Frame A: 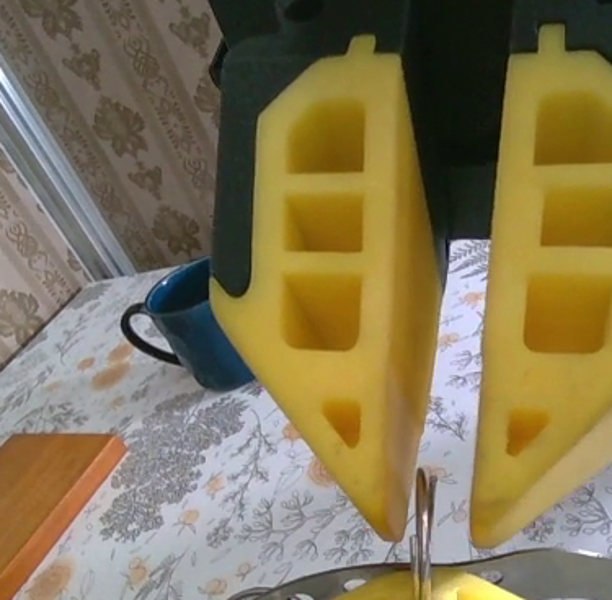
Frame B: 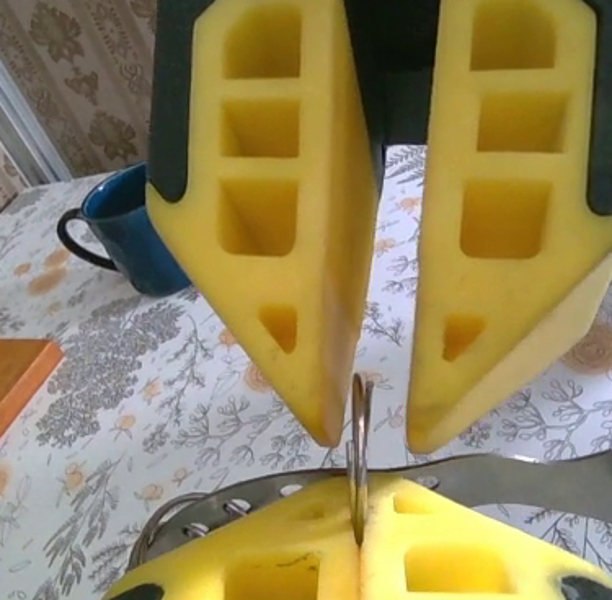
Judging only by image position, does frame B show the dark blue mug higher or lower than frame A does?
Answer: higher
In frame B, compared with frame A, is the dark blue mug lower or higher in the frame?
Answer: higher
